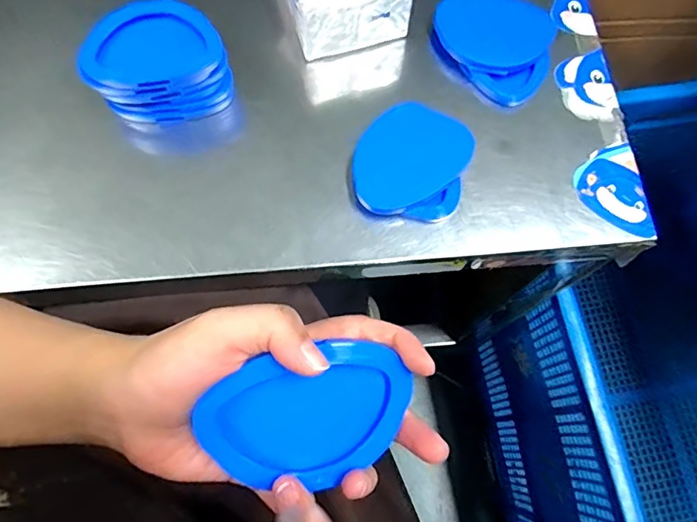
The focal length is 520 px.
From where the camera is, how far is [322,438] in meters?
0.242

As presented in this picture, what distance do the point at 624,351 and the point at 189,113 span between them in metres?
0.985

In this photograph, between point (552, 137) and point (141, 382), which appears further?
point (552, 137)

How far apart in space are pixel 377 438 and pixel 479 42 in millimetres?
328

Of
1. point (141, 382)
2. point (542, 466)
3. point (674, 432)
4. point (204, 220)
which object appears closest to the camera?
point (141, 382)

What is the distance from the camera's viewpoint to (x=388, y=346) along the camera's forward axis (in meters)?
0.239

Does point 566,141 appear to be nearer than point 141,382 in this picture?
No

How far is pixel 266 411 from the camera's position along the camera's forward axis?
0.234m

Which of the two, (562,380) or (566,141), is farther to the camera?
(562,380)

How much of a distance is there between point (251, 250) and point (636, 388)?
946mm

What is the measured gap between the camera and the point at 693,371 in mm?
991

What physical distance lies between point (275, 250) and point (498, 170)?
7.14 inches

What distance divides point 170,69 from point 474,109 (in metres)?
0.233

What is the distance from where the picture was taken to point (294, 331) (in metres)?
0.216

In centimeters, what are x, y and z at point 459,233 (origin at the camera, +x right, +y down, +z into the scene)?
(8.2, -2.0, 38.2)

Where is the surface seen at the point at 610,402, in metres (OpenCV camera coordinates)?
(0.525, 0.283, 1.038)

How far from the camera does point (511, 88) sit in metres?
0.417

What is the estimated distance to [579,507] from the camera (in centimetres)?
69.2

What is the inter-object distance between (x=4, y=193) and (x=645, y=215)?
1.568ft

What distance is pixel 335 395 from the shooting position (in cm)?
24.0

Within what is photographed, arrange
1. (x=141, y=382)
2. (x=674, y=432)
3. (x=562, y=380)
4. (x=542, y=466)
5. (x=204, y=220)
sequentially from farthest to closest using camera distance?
(x=674, y=432)
(x=542, y=466)
(x=562, y=380)
(x=204, y=220)
(x=141, y=382)

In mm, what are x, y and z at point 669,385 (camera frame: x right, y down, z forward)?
(626, 243, 1008)

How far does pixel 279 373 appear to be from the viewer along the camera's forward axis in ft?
0.758
